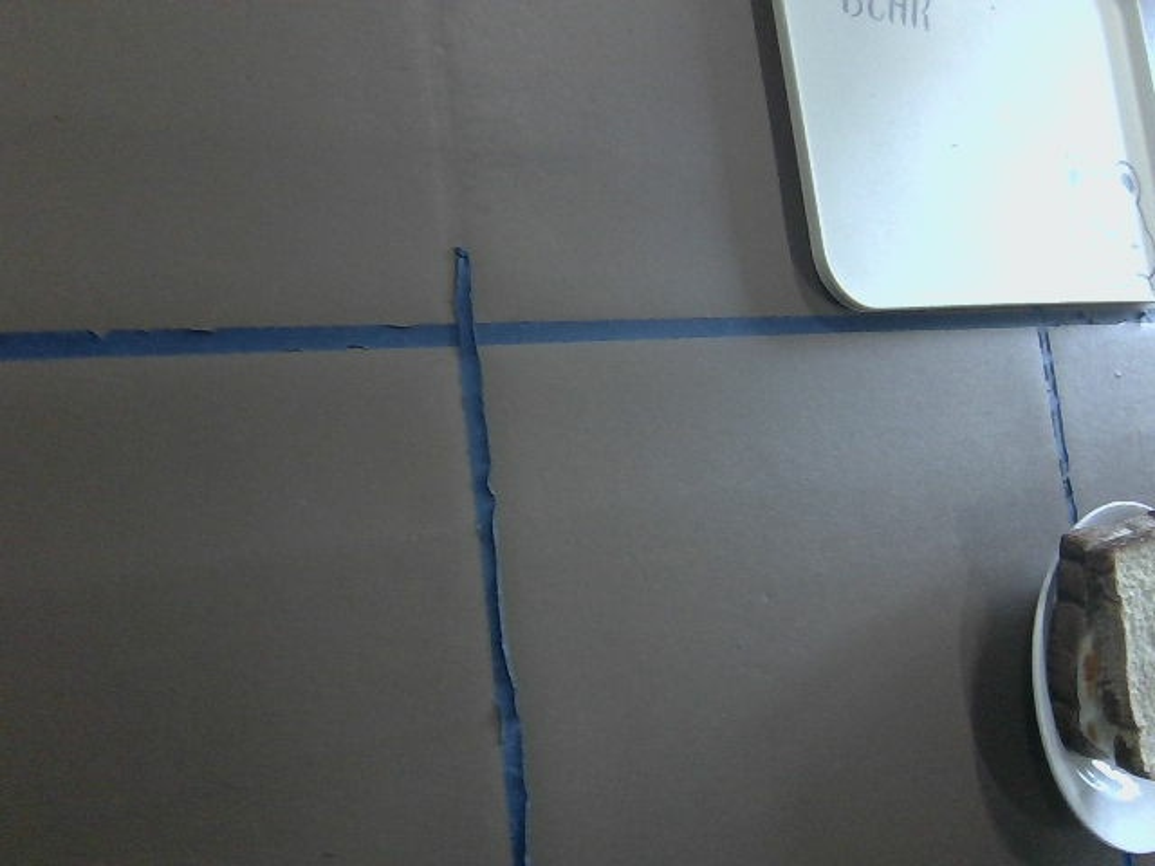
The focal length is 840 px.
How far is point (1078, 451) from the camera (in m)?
0.548
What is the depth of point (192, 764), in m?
0.282
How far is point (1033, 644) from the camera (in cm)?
45.6
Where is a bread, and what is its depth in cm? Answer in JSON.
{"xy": [1101, 648], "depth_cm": 44.9}
